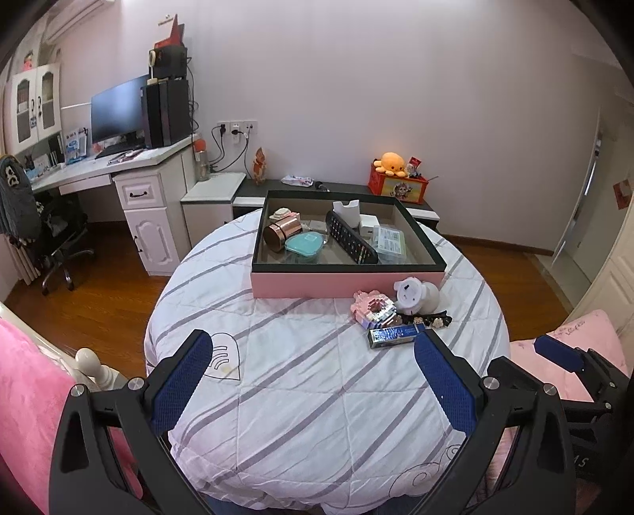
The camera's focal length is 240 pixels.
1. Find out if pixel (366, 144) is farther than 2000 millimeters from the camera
Nope.
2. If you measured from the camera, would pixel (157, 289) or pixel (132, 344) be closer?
Pixel (132, 344).
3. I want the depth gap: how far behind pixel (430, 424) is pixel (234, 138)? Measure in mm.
Approx. 1126 millimeters.
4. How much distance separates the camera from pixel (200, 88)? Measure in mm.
Approx. 1091 millimeters.
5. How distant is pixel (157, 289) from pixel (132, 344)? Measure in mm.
Approx. 386 millimeters.
